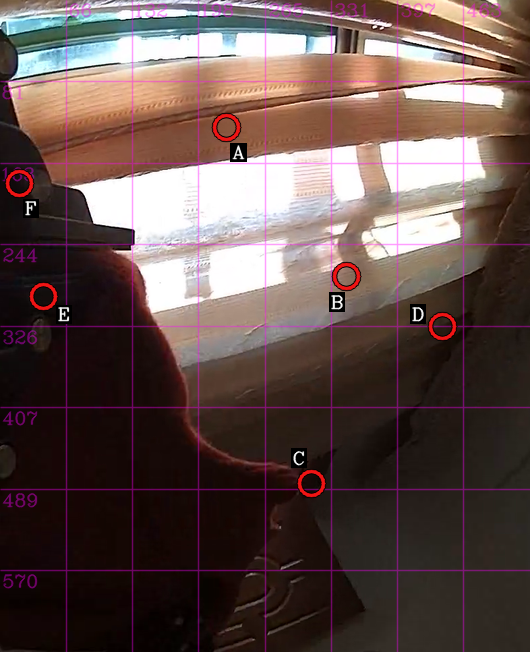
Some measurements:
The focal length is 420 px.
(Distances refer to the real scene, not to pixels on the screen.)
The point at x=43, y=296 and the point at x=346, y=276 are 90.0 cm apart.
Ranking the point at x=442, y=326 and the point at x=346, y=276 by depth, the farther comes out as the point at x=442, y=326.
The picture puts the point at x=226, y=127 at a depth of 57.3 cm.
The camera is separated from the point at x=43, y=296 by 7.7 cm.
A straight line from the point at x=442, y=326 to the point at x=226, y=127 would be 106.9 cm long.
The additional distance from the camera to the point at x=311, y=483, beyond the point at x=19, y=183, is 216.0 cm.
